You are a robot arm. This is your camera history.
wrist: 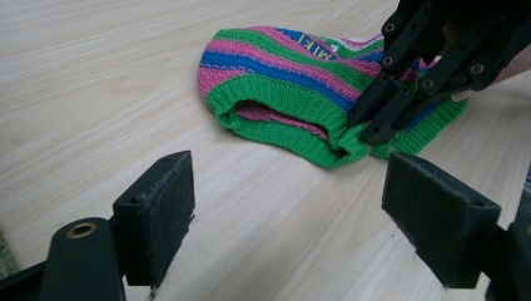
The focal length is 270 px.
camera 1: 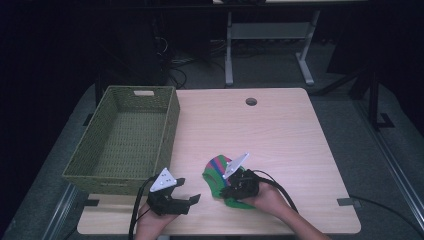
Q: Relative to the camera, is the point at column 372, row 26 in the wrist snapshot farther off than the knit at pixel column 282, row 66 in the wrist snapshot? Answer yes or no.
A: Yes
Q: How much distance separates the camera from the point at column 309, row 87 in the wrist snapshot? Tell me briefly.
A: About 0.189m from the camera.
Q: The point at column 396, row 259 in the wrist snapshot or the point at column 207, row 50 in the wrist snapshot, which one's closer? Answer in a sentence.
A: Pretty sure it's the point at column 396, row 259 in the wrist snapshot.
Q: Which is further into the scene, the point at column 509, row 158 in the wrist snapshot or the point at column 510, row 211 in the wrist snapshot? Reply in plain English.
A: Probably the point at column 509, row 158 in the wrist snapshot.
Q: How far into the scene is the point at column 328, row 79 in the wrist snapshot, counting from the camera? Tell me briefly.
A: 0.195m or so.
